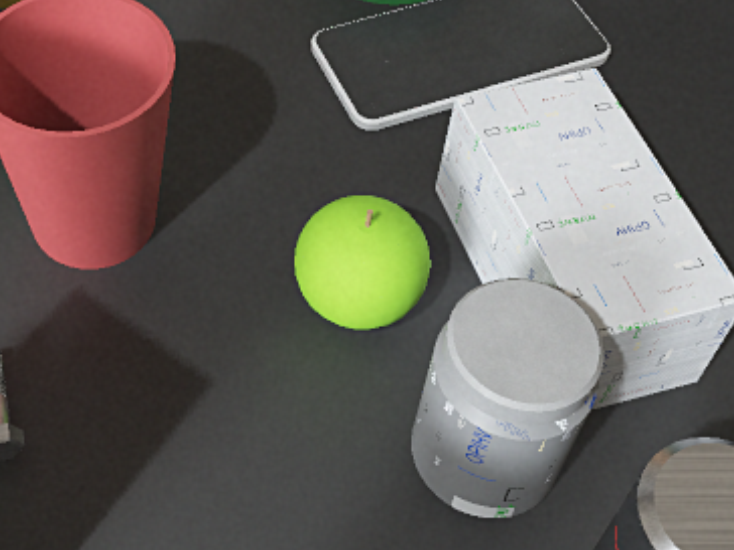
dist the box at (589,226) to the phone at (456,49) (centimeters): 18.1
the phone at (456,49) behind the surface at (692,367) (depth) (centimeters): 11.3
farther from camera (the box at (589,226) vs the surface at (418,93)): surface at (418,93)
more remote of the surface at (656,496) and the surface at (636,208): surface at (636,208)
